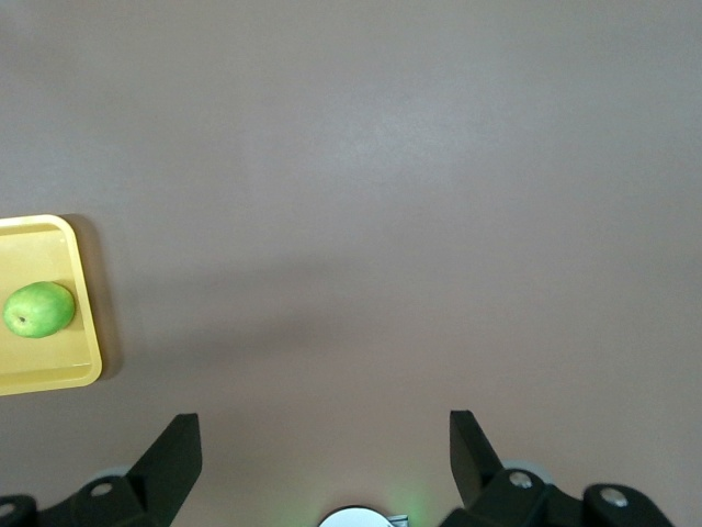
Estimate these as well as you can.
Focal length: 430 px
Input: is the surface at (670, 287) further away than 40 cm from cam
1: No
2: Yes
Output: 2
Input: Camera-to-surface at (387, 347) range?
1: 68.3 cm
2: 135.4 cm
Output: 1
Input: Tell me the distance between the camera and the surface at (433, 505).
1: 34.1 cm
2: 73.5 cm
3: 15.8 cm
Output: 2
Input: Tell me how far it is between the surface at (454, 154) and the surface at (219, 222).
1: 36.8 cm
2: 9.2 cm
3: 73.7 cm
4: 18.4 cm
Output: 1
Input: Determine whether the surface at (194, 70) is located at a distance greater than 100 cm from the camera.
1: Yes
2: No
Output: 2
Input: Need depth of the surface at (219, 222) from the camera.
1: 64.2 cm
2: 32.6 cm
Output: 1
